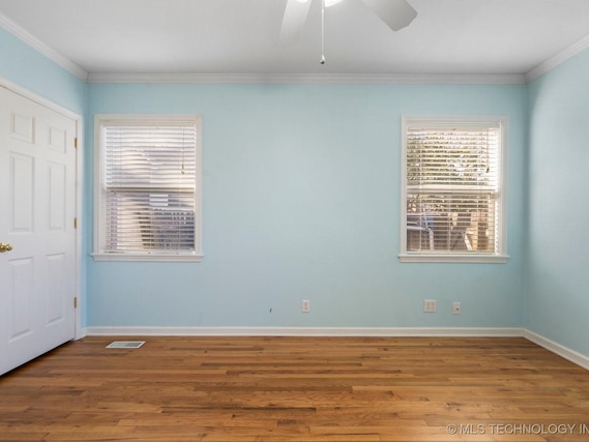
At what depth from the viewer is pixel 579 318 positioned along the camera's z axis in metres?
2.77

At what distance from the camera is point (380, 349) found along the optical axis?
3116 mm

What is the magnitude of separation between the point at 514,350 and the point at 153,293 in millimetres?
3608

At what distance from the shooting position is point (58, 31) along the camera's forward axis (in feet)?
9.01

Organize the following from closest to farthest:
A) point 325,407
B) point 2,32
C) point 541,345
point 325,407 → point 2,32 → point 541,345

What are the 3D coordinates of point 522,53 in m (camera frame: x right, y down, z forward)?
(2.08, -1.53, 2.98)

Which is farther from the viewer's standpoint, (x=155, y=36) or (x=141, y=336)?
(x=141, y=336)

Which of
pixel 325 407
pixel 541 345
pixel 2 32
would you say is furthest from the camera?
pixel 541 345

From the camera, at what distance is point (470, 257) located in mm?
3435

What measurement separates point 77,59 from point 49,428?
308 centimetres

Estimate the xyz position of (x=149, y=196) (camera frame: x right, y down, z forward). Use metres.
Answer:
(-1.53, -0.26, 3.55)

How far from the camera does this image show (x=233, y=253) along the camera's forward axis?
351 cm

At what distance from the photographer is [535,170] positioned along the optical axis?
10.8 ft

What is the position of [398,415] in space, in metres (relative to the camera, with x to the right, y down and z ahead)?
(0.64, 1.21, 2.05)

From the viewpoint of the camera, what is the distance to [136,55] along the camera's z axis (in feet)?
10.2

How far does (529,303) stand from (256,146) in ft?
10.7

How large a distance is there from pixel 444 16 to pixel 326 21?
2.87 ft

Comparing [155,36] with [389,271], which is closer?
[155,36]

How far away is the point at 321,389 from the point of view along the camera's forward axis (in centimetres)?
236

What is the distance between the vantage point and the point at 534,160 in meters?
3.30

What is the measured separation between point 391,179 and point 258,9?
6.51 ft

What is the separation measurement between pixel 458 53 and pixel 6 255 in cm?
410

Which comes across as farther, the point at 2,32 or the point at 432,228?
the point at 432,228
